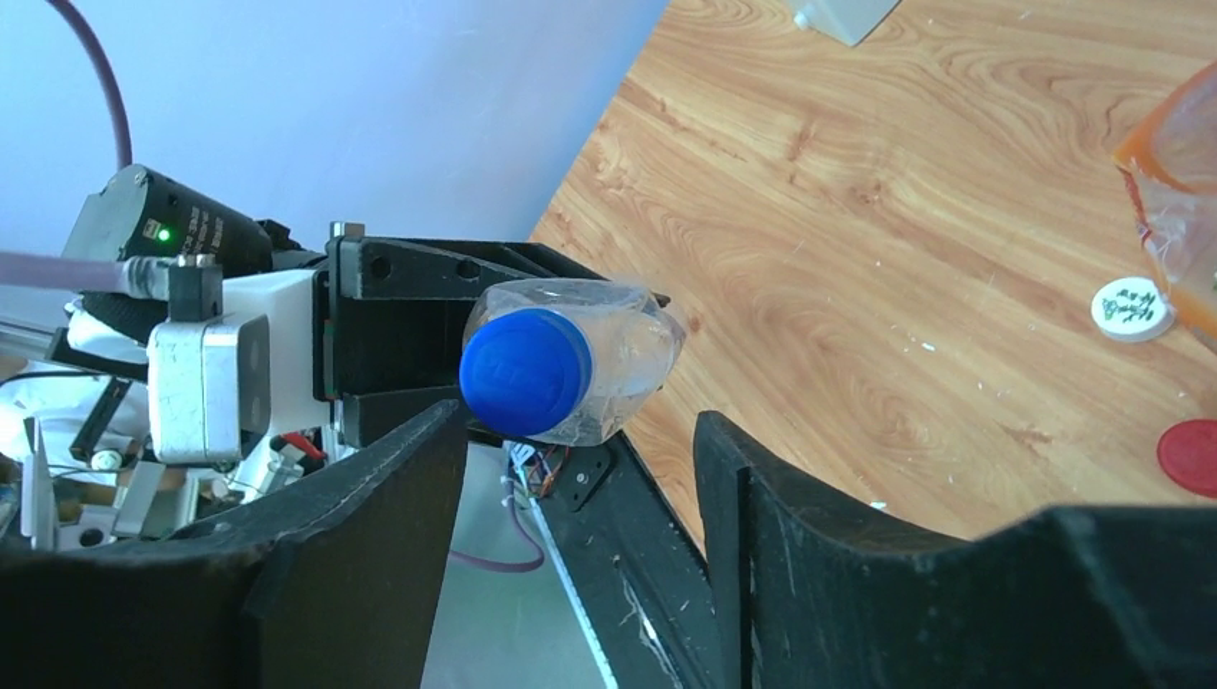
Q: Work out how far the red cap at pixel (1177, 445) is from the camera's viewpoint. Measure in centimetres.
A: 26.4 cm.
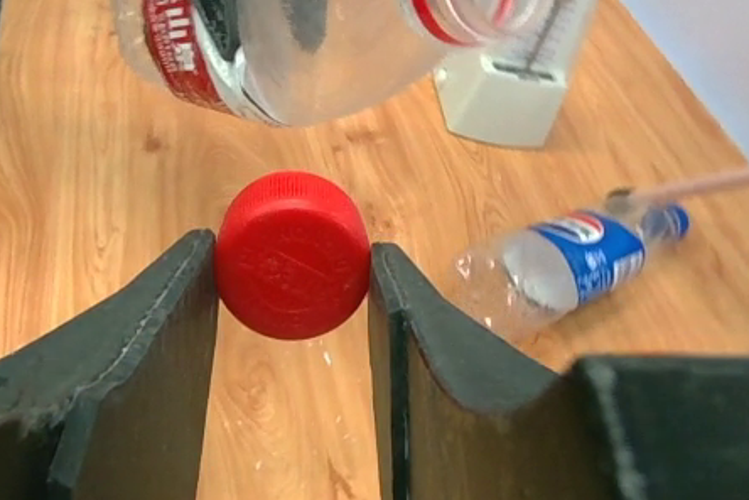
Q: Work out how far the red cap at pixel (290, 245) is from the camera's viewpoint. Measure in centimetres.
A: 13.3 cm.
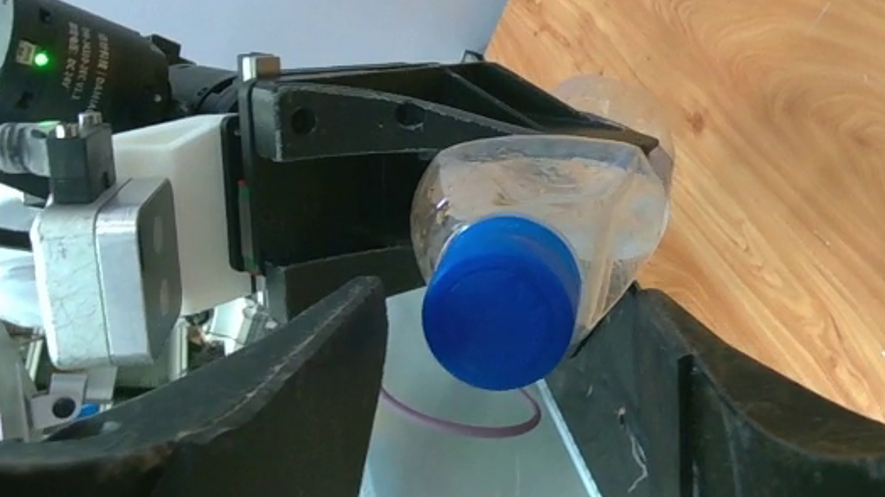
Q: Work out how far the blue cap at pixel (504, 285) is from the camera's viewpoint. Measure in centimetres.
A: 13.4 cm.
